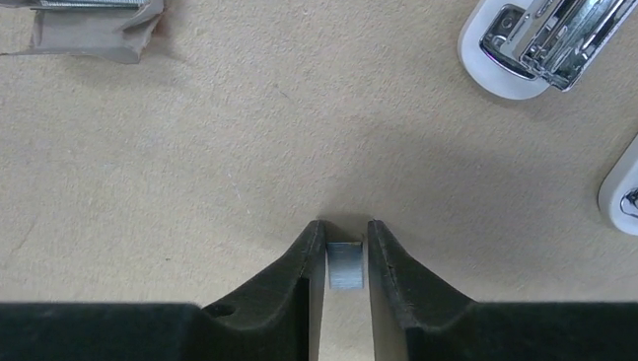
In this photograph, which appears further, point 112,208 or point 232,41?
point 112,208

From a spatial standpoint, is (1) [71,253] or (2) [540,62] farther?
(1) [71,253]

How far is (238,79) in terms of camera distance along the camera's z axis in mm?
131

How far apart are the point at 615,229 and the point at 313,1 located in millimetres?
129

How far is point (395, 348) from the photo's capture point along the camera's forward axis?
0.066m

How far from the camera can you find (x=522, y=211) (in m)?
0.143

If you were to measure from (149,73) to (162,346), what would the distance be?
0.116m

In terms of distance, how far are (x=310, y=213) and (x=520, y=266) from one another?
8.1 cm

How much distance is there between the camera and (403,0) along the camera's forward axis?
0.386 feet

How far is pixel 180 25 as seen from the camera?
12.6 cm

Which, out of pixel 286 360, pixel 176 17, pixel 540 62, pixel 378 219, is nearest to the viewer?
pixel 286 360

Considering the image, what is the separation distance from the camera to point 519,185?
0.139 metres

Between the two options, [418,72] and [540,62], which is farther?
[418,72]

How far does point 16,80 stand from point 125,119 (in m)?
0.033

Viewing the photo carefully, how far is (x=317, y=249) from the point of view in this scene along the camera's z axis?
119mm

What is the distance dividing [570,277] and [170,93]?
155 millimetres

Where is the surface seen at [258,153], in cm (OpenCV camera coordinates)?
(-1.9, -0.9, 14.2)

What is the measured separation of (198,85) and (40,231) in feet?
0.279

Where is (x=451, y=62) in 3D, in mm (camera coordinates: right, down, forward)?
(39, -35, 124)

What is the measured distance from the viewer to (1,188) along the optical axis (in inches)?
6.11

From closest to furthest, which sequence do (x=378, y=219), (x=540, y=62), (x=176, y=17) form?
(x=540, y=62)
(x=176, y=17)
(x=378, y=219)

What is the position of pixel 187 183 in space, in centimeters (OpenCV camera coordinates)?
(-4.4, 0.1, 14.8)

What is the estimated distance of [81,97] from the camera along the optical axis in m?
0.137
